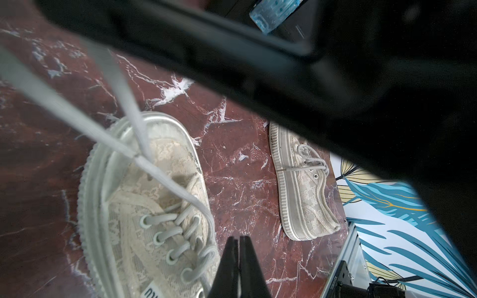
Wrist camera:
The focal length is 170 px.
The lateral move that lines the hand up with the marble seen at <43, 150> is 15 centimeters to the left.
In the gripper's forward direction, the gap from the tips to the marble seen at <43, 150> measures 5 centimeters.
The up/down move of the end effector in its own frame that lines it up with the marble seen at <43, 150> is 3 centimeters up.
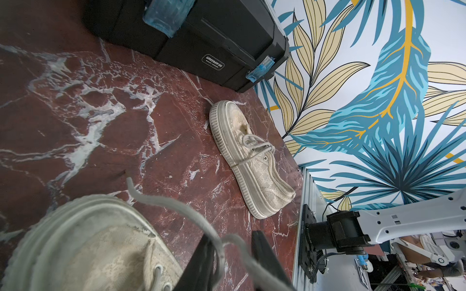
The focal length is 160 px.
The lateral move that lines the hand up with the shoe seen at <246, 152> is 3 centimeters to the right.
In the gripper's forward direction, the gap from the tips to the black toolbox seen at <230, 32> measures 29 centimeters.
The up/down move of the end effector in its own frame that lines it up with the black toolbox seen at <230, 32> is 12 centimeters up.
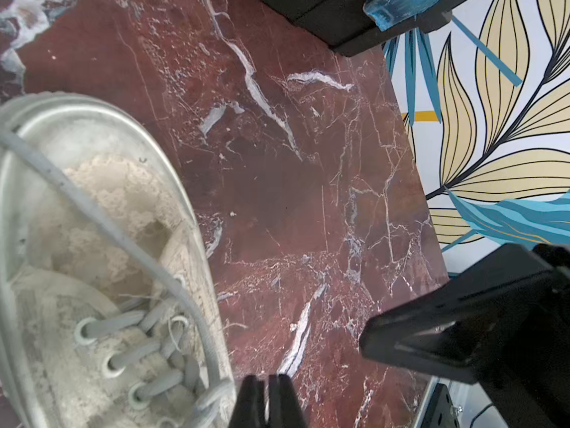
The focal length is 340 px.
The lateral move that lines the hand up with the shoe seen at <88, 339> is 7 centimeters to the left.
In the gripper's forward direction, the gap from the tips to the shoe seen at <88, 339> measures 3 centimeters.
